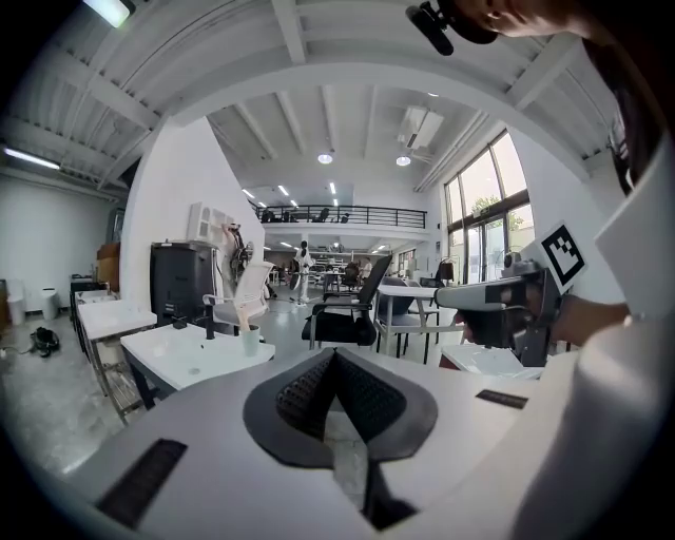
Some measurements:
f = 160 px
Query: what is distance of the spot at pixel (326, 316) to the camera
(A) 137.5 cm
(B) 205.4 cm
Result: (A)
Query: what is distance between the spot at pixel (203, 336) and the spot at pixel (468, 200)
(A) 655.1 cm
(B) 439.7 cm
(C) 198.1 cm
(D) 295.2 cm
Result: (A)
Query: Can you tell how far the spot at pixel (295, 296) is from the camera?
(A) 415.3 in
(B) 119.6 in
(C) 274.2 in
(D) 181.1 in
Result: (D)
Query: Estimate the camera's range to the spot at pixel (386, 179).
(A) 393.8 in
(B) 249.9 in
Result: (B)
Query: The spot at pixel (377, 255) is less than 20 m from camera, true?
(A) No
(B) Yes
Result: (B)
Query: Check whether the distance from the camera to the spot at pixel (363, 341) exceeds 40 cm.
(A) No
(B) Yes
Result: (B)
